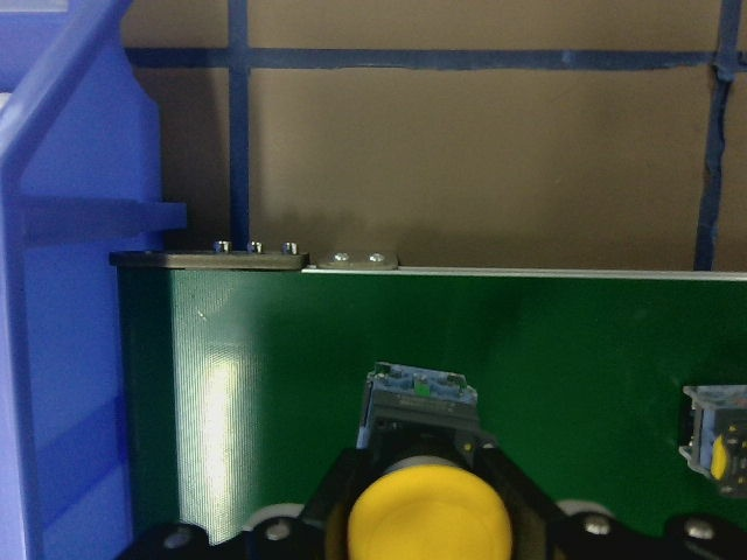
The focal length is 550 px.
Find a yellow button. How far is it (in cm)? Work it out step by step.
Pixel: (426, 512)
Opposite edges: (351, 512), (507, 512)
Size in the image = 507 − 351 = 156 px
Actual size ≈ 3.4 cm
Depth = focal length × actual size ÷ size in the image = 550 × 3.4 ÷ 156 = 12.0 cm
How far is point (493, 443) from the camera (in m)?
0.147
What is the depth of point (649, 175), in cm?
27.3
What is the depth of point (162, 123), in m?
0.282
